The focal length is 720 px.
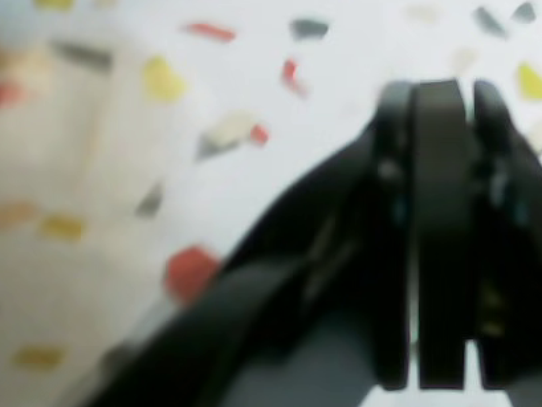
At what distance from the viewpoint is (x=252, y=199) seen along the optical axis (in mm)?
189

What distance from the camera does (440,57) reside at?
197 mm

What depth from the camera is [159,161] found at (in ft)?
0.627

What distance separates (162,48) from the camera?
0.198m

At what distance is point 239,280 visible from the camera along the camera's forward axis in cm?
8.2

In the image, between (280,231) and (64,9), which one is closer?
(280,231)

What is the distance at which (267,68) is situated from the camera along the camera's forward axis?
197mm

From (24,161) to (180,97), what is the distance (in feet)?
0.129

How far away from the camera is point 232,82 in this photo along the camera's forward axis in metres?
0.196

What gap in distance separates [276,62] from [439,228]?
4.55 inches

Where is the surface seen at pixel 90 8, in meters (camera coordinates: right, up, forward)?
(-0.045, 0.051, 0.200)

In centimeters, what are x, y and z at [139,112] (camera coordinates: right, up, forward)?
(-3.2, 2.4, 19.4)

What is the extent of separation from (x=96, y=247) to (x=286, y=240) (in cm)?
10.8

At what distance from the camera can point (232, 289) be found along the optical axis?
3.17 inches

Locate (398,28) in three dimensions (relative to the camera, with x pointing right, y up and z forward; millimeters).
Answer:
(36, 50, 200)

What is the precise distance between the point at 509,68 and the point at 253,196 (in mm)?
81

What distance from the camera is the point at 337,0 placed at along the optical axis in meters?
0.202

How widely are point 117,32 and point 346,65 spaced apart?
6.0 centimetres
